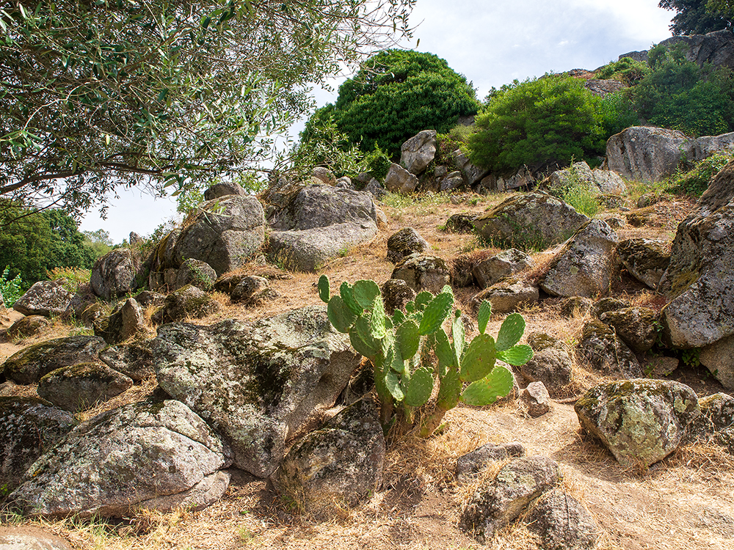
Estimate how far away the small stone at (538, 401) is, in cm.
477.0
